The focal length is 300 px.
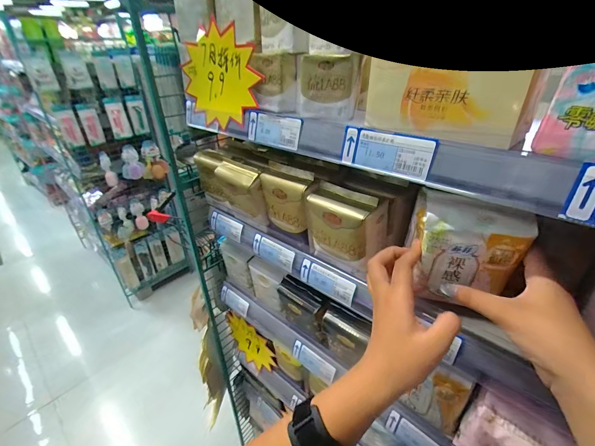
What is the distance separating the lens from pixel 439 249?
297mm

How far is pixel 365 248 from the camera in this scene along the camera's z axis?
1.219ft

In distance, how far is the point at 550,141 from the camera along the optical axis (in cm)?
21.6

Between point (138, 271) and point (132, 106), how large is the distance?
1055 mm

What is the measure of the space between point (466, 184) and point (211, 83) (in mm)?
378

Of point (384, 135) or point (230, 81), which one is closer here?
point (384, 135)

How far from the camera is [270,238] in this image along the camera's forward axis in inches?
19.98

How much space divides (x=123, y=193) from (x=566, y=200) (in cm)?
210.7

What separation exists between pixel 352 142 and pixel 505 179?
0.461 feet

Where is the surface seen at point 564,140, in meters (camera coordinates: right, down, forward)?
(0.186, -0.057, 0.211)

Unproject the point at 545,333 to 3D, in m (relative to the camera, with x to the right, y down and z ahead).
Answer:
(0.190, 0.085, 0.232)

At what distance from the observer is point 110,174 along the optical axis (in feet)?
5.799

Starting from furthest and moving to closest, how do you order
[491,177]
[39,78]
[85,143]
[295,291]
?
[85,143]
[39,78]
[295,291]
[491,177]

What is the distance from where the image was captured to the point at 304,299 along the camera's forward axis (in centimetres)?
49.0

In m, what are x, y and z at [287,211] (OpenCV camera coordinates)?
(-0.015, -0.016, 0.434)

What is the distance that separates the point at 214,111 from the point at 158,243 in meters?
1.850

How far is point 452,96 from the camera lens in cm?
24.6

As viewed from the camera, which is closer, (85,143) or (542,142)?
(542,142)

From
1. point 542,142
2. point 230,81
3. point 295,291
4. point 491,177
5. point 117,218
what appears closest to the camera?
point 542,142

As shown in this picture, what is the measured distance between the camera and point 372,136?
0.301m

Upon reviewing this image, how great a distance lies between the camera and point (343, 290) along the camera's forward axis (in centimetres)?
41.2
